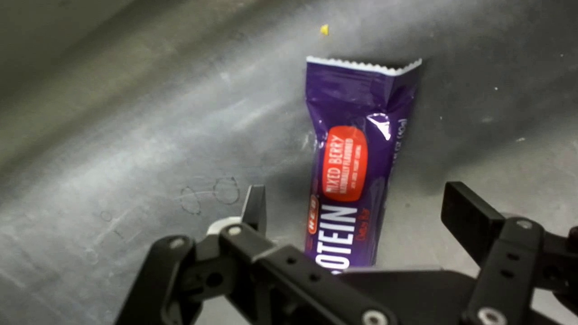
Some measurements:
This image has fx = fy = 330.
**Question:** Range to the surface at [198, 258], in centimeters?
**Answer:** approximately 11.1cm

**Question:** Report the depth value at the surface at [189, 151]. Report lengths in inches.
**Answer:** approximately 6.7in

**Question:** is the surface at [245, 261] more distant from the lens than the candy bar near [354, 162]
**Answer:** no

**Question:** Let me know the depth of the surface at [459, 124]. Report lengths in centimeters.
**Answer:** approximately 15.2cm

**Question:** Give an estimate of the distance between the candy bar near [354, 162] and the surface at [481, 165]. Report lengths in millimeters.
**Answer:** approximately 62mm

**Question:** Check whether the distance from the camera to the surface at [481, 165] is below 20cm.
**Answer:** yes

